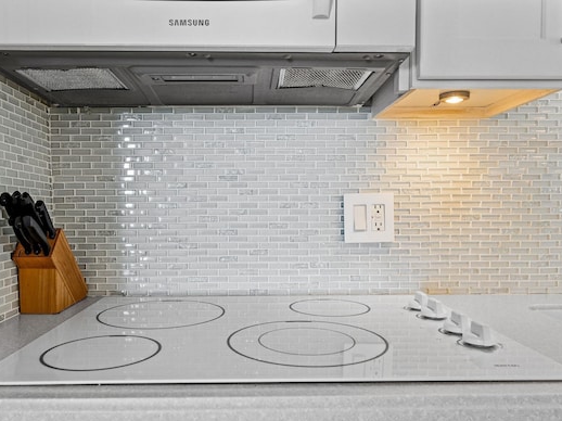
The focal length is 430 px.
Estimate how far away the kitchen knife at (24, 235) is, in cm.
103.5
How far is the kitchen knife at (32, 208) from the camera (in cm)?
100.7
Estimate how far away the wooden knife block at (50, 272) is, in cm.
111.0
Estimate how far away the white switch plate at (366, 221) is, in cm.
126.5
